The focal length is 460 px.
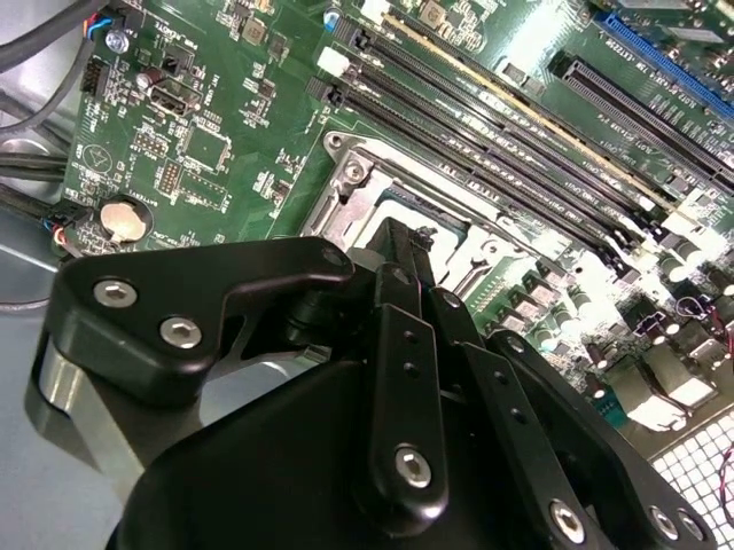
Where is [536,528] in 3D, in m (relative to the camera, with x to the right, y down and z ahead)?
(0.024, 0.036, 0.062)

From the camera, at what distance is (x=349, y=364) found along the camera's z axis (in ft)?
0.287

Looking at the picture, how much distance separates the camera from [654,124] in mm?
164

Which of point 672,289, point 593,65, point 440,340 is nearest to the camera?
point 440,340

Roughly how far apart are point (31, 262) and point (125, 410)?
191mm

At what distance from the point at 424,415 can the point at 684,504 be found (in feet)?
0.181

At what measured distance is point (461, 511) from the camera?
68 millimetres

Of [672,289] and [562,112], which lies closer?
[562,112]

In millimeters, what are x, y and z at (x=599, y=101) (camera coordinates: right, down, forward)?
(84, -62, 161)

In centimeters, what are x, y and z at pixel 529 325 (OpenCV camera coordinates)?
(8.3, 2.7, 22.9)

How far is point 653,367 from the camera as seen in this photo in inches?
8.88

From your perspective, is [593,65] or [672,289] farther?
[672,289]

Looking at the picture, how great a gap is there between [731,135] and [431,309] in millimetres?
150

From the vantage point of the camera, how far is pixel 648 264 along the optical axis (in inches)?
7.31

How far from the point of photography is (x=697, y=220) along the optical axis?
0.195 m

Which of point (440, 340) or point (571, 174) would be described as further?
point (571, 174)

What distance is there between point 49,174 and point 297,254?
0.558 ft

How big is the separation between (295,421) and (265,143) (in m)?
0.141

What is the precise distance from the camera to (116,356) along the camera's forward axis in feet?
0.217

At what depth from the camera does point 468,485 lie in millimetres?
73

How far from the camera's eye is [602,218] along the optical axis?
0.191m

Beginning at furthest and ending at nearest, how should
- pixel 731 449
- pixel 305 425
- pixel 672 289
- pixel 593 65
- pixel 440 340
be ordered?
pixel 672 289
pixel 731 449
pixel 593 65
pixel 440 340
pixel 305 425

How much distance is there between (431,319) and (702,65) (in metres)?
0.109
